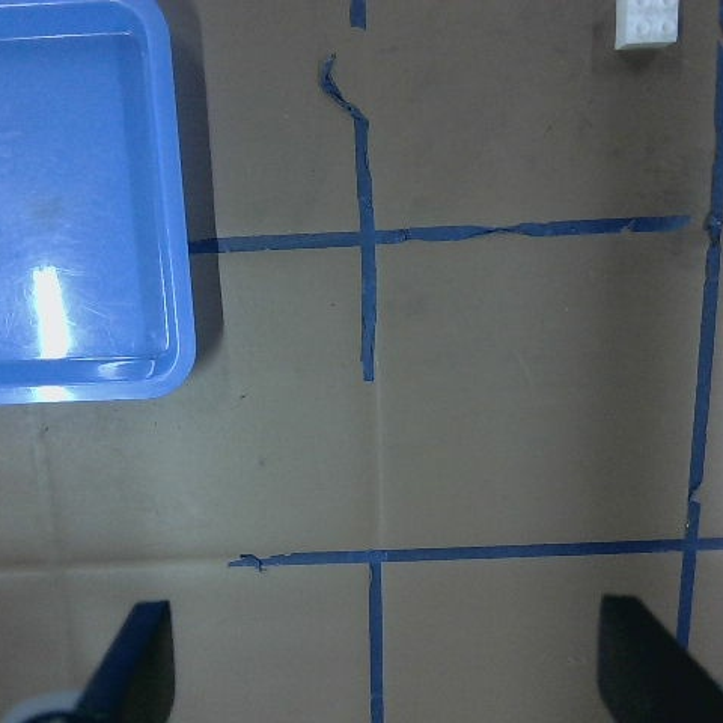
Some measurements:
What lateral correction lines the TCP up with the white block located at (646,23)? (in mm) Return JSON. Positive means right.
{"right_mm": 182}
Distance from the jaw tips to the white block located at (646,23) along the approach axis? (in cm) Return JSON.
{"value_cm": 29.7}
